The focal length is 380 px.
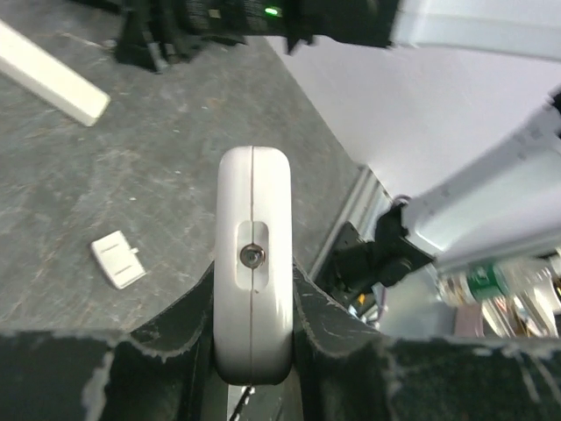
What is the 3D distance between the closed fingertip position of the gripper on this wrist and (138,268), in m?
0.24

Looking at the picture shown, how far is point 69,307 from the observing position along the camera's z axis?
0.30m

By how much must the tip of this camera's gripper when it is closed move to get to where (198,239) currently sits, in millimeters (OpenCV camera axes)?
(-82, 14, 270)

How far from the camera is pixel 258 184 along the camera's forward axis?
82 mm

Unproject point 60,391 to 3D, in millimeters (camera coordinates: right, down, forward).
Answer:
(-18, 15, 30)

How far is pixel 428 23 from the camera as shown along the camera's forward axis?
296 mm

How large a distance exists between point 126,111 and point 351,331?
0.41 m

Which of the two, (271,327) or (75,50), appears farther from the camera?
(75,50)

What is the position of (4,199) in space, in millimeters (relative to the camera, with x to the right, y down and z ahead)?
(-222, -9, 291)

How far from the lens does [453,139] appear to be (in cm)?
72.4

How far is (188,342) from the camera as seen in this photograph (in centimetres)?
6.7

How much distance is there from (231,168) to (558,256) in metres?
0.84

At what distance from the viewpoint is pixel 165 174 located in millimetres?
419

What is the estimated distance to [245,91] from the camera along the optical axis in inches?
23.48

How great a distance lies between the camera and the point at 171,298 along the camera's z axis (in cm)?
36.7

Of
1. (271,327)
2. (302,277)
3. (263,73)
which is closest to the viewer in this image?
(271,327)

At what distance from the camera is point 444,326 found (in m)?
0.79

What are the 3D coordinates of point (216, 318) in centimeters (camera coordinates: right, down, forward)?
(-1.4, 2.4, 8.3)

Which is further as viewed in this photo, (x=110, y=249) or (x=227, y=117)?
(x=227, y=117)

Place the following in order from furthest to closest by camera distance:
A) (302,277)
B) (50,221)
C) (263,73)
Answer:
(263,73) → (50,221) → (302,277)

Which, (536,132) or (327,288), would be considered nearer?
(536,132)

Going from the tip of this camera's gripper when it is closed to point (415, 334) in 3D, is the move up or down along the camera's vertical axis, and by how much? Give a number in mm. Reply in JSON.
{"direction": "down", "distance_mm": 206}

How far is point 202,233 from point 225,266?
1.167ft

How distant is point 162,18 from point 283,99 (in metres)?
0.36

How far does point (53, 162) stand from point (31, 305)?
0.13 metres

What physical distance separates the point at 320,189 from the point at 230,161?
0.57m

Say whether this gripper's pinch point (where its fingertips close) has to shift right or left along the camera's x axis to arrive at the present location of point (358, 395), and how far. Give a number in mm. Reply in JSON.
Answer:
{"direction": "right", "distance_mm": 17}
